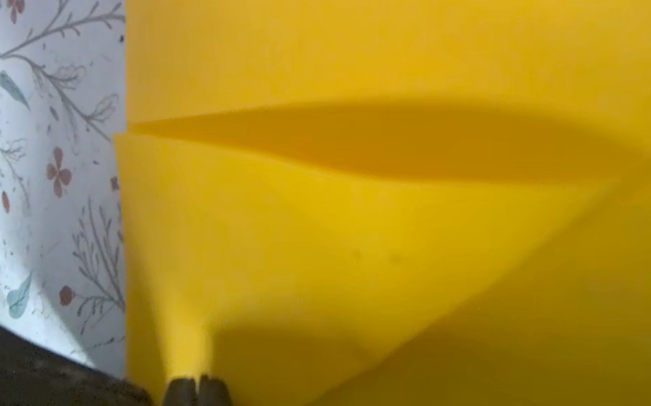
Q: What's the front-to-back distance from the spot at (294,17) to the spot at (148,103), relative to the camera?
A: 2.7 centimeters
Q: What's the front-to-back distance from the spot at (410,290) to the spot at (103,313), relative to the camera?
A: 4.6 centimeters
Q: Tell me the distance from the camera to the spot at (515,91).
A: 6.4 centimeters
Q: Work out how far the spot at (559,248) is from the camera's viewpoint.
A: 6.7 centimeters
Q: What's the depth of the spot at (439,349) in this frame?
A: 7.6 centimeters
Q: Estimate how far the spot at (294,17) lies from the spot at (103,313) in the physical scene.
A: 9.3 centimeters
